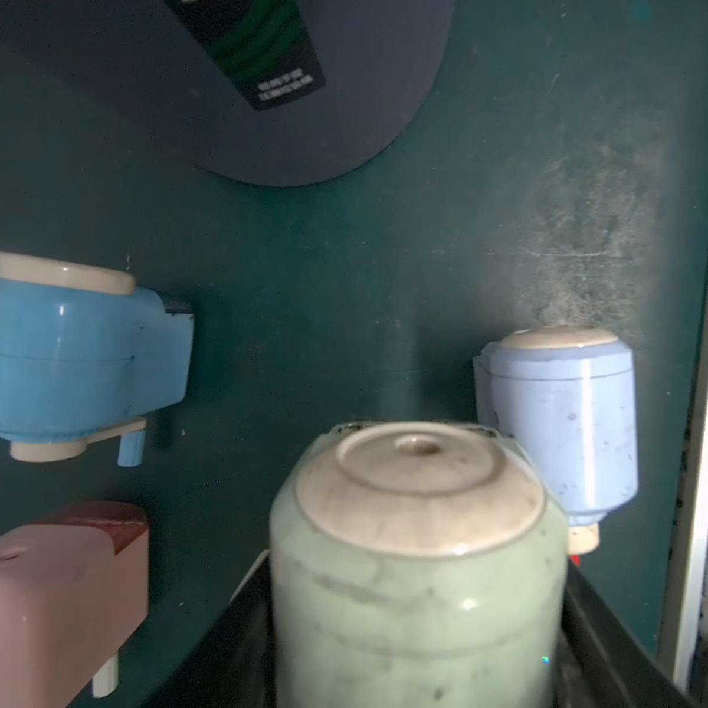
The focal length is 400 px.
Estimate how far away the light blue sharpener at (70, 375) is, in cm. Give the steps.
Actual size ≈ 8.0 cm
Opposite edges: (58, 459), (87, 266)
Size in pixels = √((87 - 58)² + (459 - 266)²) = 195 px
Depth = focal length × actual size / size in pixels = 400 × 8.0 / 195 = 16.4 cm
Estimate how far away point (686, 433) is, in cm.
23.4
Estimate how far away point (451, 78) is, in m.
0.224
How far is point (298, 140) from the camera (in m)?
0.169
